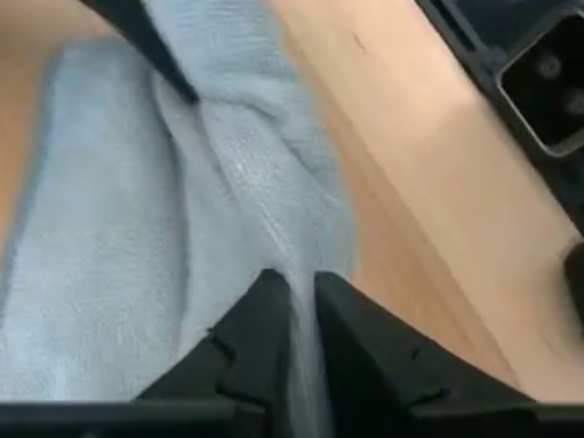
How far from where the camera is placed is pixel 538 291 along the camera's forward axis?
0.210 metres

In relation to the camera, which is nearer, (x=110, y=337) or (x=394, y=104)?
(x=110, y=337)

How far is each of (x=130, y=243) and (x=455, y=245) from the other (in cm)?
11.9

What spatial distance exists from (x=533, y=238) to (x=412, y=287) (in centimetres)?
6.3

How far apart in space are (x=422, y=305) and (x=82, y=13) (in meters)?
0.168

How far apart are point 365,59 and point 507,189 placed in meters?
0.080

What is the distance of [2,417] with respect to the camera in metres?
0.034

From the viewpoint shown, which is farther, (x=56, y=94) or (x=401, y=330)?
(x=56, y=94)

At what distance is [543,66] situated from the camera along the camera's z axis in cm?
21.4

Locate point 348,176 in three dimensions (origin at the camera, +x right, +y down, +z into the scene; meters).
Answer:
(0.021, -0.016, 0.201)

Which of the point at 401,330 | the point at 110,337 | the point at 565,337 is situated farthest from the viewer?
the point at 565,337

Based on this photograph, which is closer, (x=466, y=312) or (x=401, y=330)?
(x=401, y=330)

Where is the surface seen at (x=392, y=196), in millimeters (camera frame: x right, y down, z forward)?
(38, -9, 204)

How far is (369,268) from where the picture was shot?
0.189m

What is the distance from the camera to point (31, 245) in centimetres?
16.2

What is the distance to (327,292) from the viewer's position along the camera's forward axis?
0.309ft

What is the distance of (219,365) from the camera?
67 mm

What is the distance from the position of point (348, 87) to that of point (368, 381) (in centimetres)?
16.7

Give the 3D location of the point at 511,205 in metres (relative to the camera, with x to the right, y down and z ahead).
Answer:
(0.089, -0.006, 0.222)

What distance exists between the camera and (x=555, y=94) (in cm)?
21.5

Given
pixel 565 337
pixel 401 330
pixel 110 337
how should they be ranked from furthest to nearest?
pixel 565 337, pixel 110 337, pixel 401 330

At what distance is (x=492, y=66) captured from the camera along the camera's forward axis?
23.6 cm

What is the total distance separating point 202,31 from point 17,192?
0.080 meters
